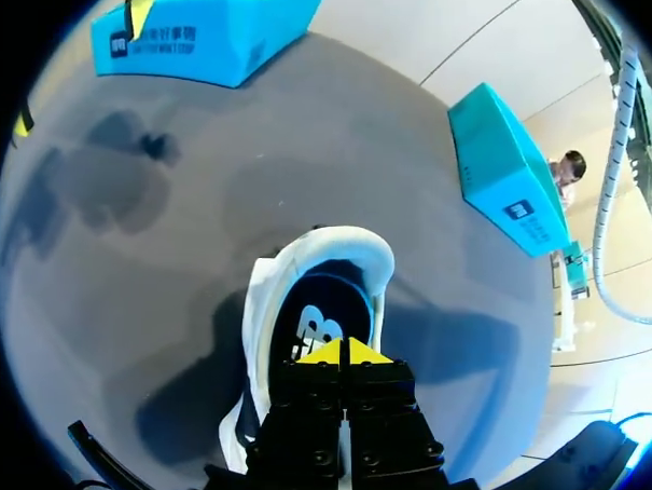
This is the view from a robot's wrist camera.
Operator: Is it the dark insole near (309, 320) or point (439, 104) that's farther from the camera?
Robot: point (439, 104)
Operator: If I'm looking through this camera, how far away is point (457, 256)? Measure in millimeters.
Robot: 299 mm
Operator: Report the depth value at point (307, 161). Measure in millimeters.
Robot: 246 mm
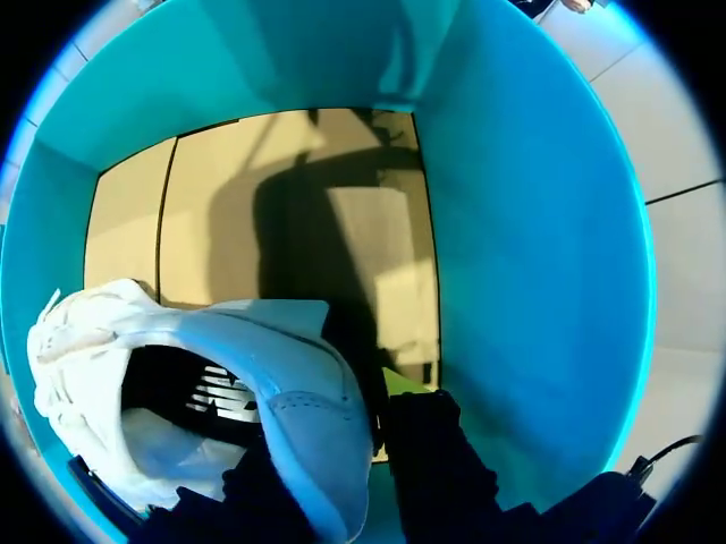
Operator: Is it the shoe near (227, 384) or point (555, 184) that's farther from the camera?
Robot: the shoe near (227, 384)
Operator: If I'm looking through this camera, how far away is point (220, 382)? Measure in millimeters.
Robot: 132 mm
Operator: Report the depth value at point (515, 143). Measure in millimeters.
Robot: 69 mm
